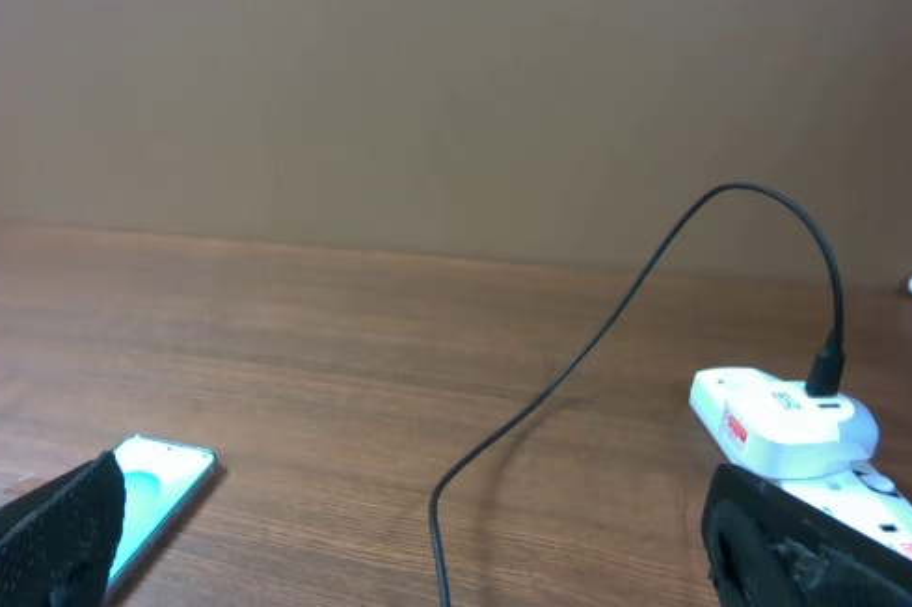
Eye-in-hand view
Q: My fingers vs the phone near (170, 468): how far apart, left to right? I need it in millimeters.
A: left by 143mm
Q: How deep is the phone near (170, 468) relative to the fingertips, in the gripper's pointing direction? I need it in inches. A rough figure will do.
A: 8in
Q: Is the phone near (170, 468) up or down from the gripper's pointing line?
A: down
